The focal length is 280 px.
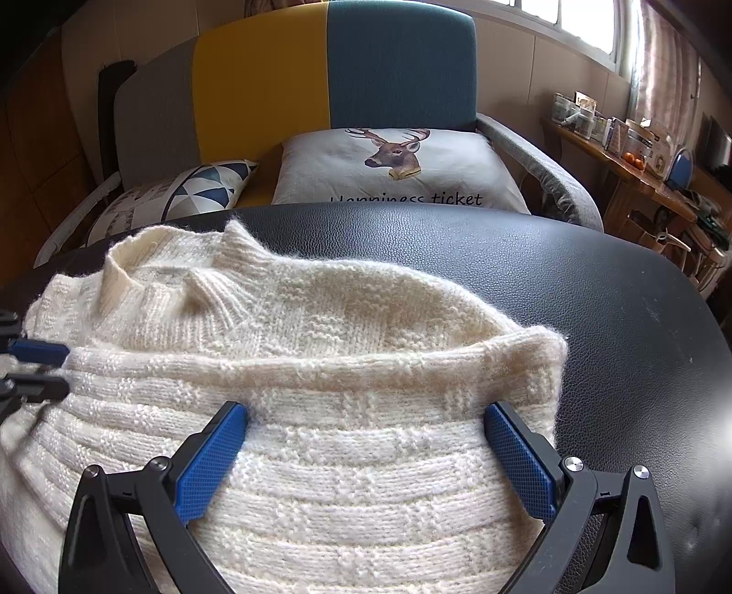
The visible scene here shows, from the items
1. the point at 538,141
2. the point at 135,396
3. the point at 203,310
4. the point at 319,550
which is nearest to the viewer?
the point at 319,550

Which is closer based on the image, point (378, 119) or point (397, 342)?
point (397, 342)

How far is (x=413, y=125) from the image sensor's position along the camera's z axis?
56.4 cm

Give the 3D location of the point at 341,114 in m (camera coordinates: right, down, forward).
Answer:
(-0.054, -0.497, 0.548)

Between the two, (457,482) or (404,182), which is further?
(404,182)

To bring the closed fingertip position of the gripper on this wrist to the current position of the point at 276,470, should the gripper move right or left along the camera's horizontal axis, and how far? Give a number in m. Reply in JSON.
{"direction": "left", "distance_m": 0.034}

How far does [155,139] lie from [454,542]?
1007 mm

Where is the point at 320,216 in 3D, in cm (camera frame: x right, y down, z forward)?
(-3.5, -8.4, 21.7)

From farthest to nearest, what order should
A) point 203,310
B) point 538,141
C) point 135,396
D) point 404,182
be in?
point 538,141 > point 404,182 > point 203,310 > point 135,396

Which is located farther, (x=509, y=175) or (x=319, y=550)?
(x=509, y=175)

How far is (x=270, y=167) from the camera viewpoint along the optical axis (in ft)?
2.085

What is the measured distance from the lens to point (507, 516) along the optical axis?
77mm

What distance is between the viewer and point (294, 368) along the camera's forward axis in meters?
0.112

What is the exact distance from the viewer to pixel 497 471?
0.088m

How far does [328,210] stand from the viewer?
0.728 feet

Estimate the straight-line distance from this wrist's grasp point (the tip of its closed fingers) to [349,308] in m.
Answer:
0.043

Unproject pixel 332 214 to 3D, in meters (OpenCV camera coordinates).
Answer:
(-0.025, -0.085, 0.217)

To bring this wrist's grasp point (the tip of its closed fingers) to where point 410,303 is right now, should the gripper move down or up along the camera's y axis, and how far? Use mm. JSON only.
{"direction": "up", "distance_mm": 44}

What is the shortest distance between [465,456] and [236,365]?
10.2cm

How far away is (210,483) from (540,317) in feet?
0.610

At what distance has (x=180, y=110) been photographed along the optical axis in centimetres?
49.0

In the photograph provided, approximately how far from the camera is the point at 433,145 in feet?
1.525

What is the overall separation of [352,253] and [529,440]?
5.95 inches

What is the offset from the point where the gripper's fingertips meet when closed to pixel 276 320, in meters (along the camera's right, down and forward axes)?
(-0.044, -0.035, 0.006)

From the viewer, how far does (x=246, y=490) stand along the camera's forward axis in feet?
0.279

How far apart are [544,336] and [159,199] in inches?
27.12

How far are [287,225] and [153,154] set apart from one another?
0.794 meters
